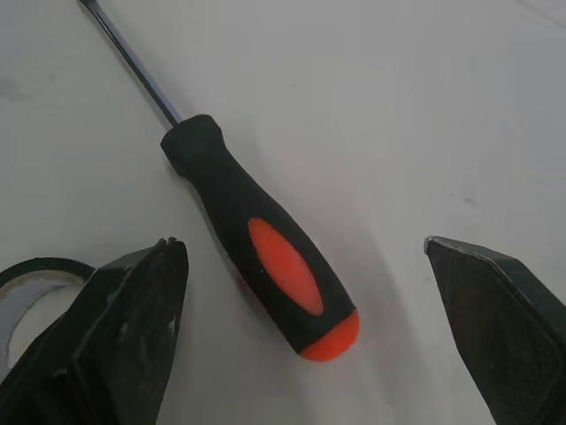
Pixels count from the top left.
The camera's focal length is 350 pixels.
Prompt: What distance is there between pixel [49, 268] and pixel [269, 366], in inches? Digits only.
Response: 2.8

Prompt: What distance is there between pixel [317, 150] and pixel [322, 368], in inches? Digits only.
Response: 3.0

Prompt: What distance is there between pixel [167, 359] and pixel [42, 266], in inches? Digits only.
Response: 2.2

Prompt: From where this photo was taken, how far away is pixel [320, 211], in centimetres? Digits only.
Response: 12.5

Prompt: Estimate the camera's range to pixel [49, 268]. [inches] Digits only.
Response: 4.1

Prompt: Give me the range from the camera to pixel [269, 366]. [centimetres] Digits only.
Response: 10.5

